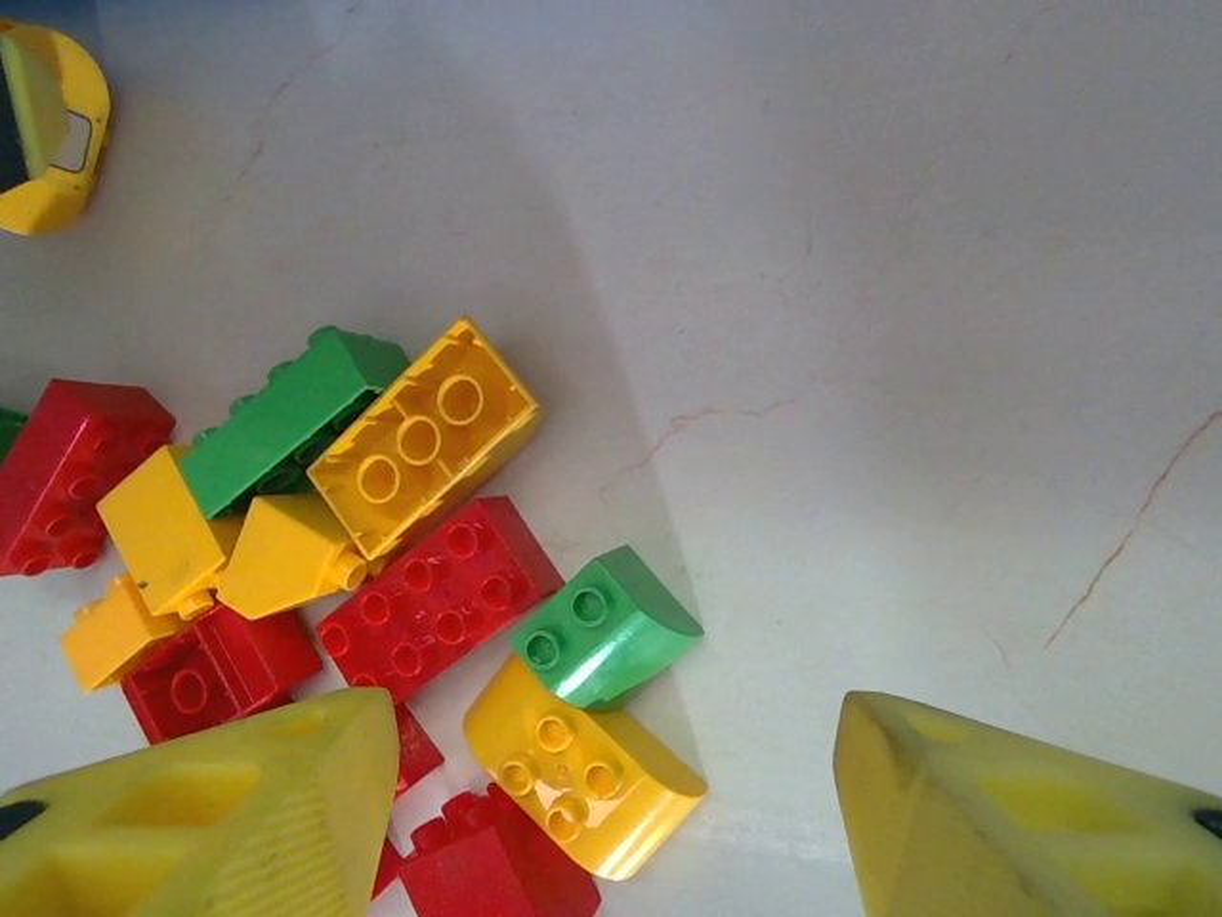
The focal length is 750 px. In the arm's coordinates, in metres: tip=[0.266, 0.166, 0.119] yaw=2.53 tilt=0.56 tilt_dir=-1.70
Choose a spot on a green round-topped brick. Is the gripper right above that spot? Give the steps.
Green round-topped brick: at (608, 627)
Spot straight below the gripper: (729, 596)
Offset right in the picture ≈ -0.024 m
Offset up in the picture ≈ -0.004 m
Picture right, in the arm's axes = (cos(yaw), sin(yaw)) = (cos(2.53), sin(2.53)) = (-0.819, 0.574)
Picture up, in the arm's axes = (-sin(yaw), cos(yaw)) = (-0.574, -0.819)
Move = offset right * picture right + offset up * picture up = -0.024 * (-0.819, 0.574) + (-0.004) * (-0.574, -0.819) = (0.022, -0.011) m
Goal = tip + move = (0.266, 0.166) + (0.022, -0.011) = (0.288, 0.155) m
Distance to move = sqrt(0.022^2 + (-0.011)^2) = 0.025 m
Lined up (within 0.02 m)? 0.025 >= 0.02, so no
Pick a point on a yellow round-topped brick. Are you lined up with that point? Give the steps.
Yellow round-topped brick: at (583, 765)
Spot straight below the gripper: (729, 596)
Offset right in the picture ≈ -0.034 m
Offset up in the picture ≈ -0.041 m
Picture right, in the arm's axes = (cos(yaw), sin(yaw)) = (cos(2.53), sin(2.53)) = (-0.819, 0.574)
Picture up, in the arm's axes = (-sin(yaw), cos(yaw)) = (-0.574, -0.819)
Move = offset right * picture right + offset up * picture up = -0.034 * (-0.819, 0.574) + (-0.041) * (-0.574, -0.819) = (0.051, 0.014) m
Goal = tip + move = (0.266, 0.166) + (0.051, 0.014) = (0.317, 0.180) m
Distance to move = sqrt(0.051^2 + 0.014^2) = 0.053 m
Lined up (within 0.02 m)? 0.053 >= 0.02, so no
